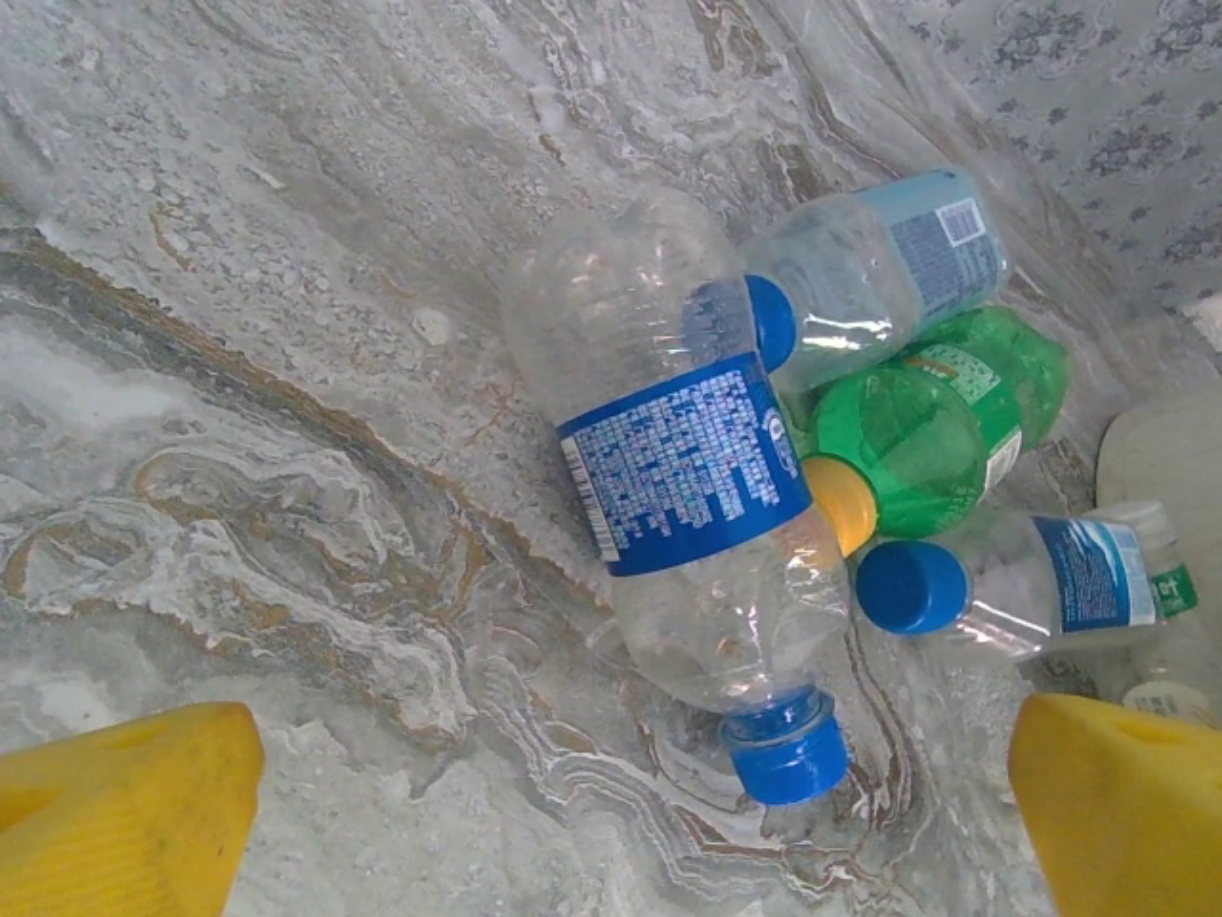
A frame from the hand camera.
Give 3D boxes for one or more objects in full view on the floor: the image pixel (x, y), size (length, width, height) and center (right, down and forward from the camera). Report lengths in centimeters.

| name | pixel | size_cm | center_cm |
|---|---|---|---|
| clear plastic bottle | [632, 333] | [15.2, 4.4, 6.1] | [1.7, 1.6, 19.3] |

